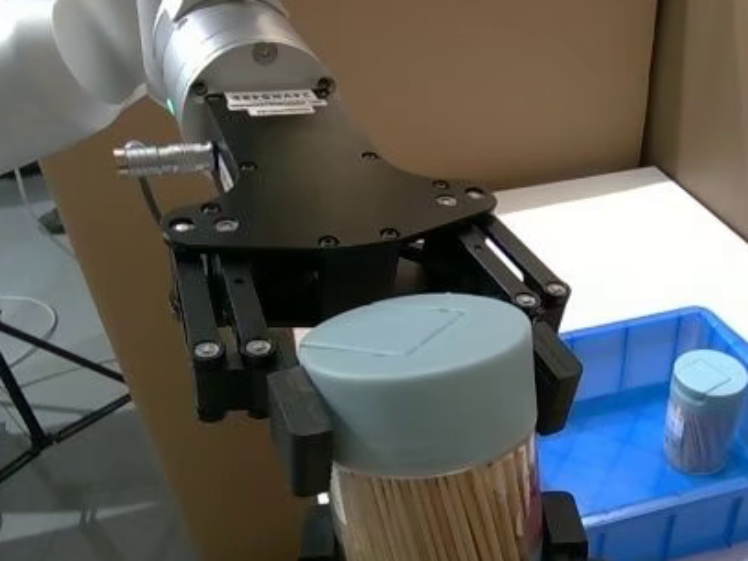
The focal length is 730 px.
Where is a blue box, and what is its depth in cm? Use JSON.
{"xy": [655, 514], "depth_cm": 43.3}
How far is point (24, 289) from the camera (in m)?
2.02
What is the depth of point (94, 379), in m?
1.67
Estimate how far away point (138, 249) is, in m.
0.82
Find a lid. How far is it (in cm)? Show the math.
Position in the image: (421, 379)
Opposite edges: (323, 400), (532, 368)
Size in the image = √((532 - 323)² + (400 - 368)²) = 211 px
Actual size ≈ 4.0 cm
Depth = focal length × actual size / size in the image = 730 × 4.0 / 211 = 13.8 cm
